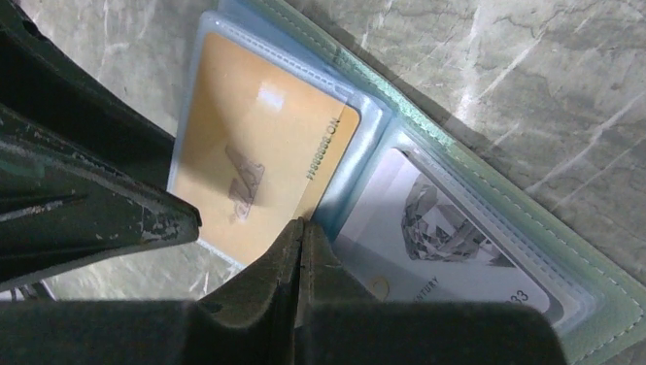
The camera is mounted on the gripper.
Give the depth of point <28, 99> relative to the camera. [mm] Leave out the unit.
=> 143
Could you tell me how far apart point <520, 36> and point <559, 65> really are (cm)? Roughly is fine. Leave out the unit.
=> 1
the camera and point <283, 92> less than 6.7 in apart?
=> yep
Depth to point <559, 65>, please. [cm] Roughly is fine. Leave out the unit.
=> 9
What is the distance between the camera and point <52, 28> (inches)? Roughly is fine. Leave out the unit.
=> 11
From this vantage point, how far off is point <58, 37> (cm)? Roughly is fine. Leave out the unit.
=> 27
